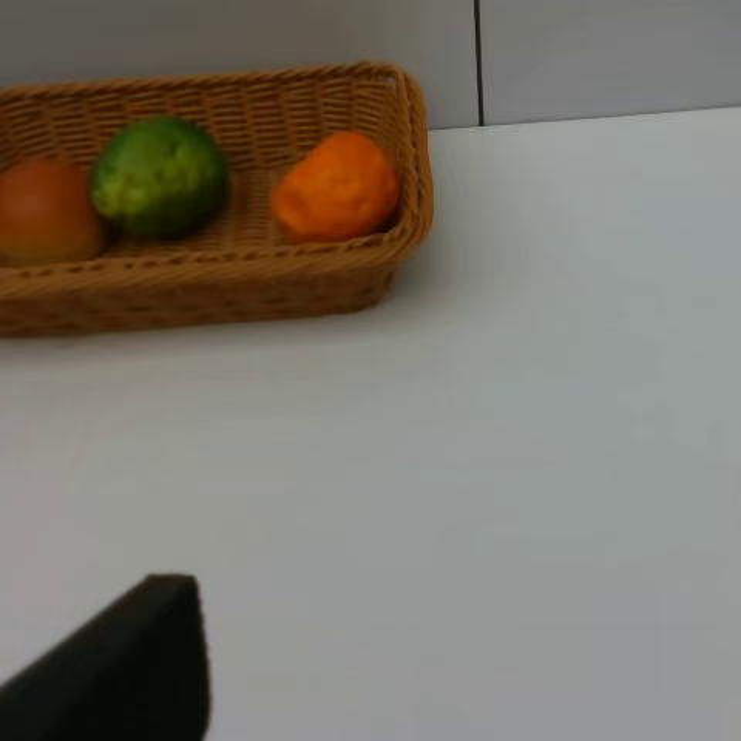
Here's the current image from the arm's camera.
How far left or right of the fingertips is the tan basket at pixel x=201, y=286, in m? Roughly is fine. left 0.16 m
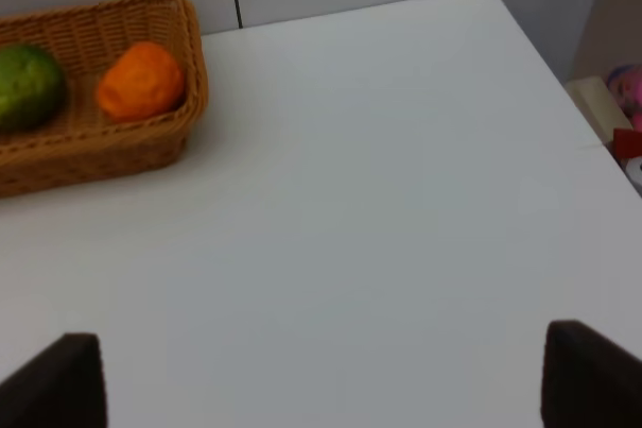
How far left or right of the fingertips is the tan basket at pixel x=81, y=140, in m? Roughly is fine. left 0.17 m
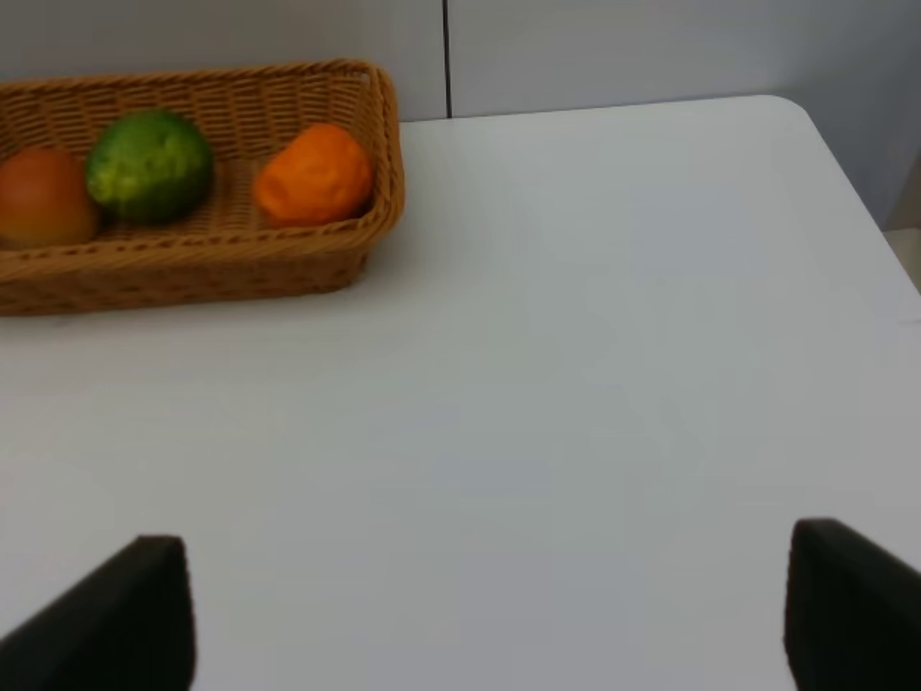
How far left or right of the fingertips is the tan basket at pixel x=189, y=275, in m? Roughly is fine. left 0.16 m
